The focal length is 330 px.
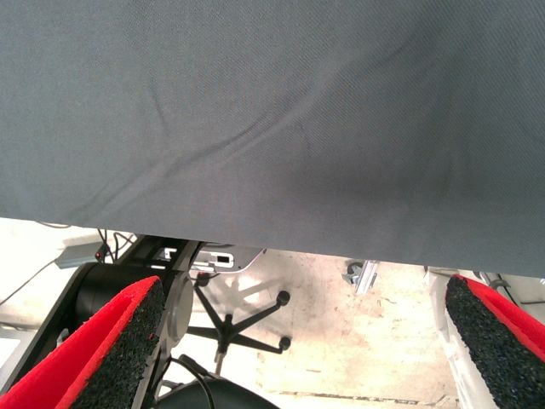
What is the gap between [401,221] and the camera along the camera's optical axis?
0.672 feet

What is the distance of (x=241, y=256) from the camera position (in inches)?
40.28

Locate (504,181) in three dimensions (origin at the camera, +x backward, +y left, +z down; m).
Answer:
(-0.184, -0.130, -0.016)

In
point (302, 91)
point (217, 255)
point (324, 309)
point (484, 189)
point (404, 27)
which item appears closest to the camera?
point (404, 27)

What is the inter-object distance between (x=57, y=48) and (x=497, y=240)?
271mm

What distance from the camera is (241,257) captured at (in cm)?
102.6

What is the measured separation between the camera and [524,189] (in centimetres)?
18.5

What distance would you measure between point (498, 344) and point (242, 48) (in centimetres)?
14.8

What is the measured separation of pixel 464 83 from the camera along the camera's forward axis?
15.5 centimetres

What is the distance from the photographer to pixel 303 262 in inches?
59.57

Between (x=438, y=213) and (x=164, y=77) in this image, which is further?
(x=438, y=213)

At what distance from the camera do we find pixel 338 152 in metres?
0.181

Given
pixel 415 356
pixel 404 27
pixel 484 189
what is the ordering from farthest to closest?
pixel 415 356 → pixel 484 189 → pixel 404 27

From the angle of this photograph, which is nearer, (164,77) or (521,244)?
(164,77)

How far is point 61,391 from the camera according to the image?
6.1cm

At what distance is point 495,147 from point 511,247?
0.077 meters

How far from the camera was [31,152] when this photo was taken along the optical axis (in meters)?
0.192

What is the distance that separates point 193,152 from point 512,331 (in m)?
0.162

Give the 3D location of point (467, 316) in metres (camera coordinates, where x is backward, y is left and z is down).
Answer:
(-0.089, -0.053, 0.029)

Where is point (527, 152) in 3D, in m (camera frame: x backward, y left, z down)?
(-0.172, -0.135, -0.031)

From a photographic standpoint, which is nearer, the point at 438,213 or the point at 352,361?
the point at 438,213

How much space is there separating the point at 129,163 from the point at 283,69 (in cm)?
10.5

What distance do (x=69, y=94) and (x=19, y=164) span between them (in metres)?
0.064
